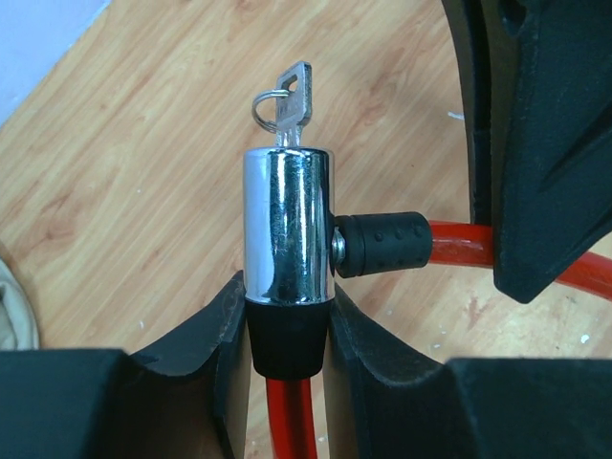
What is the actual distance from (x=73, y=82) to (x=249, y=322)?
0.451m

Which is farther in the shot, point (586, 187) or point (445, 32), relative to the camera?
point (445, 32)

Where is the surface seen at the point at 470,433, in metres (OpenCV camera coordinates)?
(0.014, 0.017, 0.035)

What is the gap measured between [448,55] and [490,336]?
239 mm

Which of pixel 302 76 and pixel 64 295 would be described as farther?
pixel 64 295

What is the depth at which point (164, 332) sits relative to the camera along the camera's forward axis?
1.122 feet

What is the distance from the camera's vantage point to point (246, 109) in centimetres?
39.0

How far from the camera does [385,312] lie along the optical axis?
1.029 ft

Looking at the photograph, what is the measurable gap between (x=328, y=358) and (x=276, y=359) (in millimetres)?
18

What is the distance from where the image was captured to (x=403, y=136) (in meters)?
0.352

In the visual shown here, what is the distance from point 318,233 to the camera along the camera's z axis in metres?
0.107

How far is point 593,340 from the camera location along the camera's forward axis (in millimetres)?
283

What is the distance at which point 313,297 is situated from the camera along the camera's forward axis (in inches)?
4.19

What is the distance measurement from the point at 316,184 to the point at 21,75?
1.577ft

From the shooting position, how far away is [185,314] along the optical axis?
34.4 cm

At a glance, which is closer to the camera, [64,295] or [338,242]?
[338,242]

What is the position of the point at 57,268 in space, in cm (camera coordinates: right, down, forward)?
(-23.5, 3.7, 38.0)
